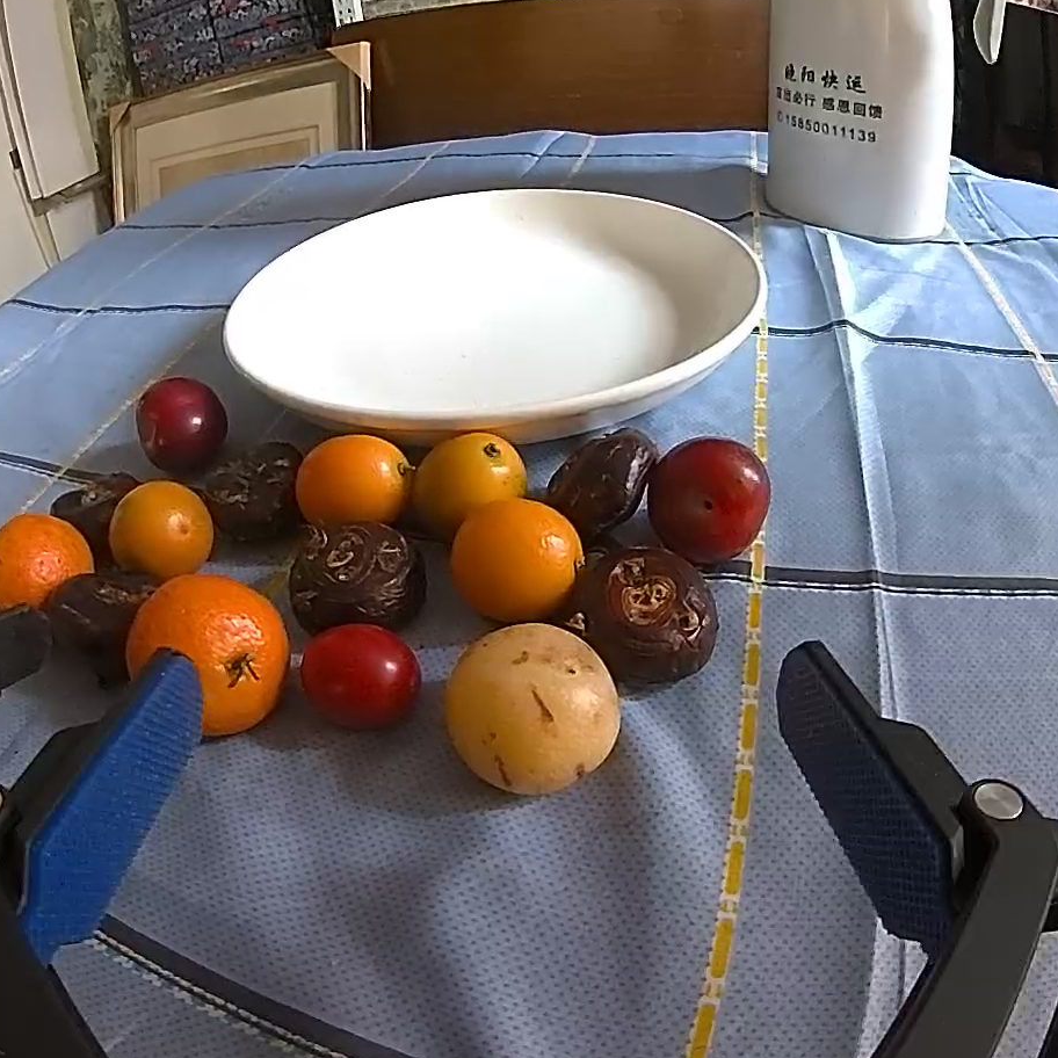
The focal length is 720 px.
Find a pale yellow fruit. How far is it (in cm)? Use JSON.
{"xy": [531, 704], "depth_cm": 15.2}
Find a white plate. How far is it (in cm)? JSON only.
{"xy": [512, 311], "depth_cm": 36.1}
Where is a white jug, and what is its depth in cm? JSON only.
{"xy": [860, 75], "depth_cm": 36.8}
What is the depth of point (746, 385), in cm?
29.8
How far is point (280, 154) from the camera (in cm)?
129.6
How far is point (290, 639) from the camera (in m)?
0.212
